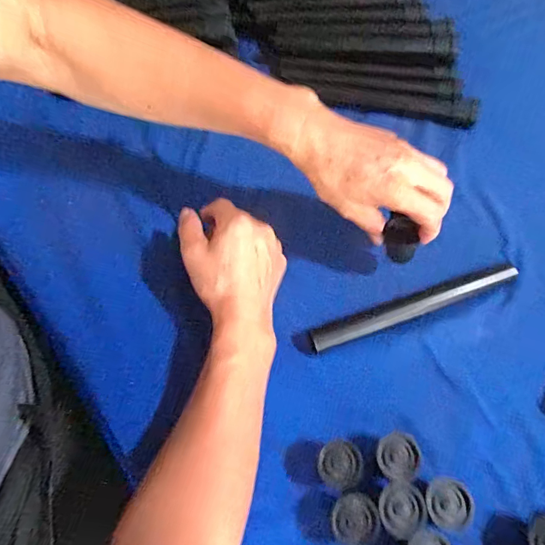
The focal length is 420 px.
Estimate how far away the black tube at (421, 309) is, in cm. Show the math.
Edges: (309, 343), (518, 269)
Real size ~ 21.9 cm
Apparent size = sqrt((518 - 309)**2 + (343 - 269)**2) = 222 px
Distance = focal length * real size / apparent size = 420 * 21.9 / 222 = 41.4 cm
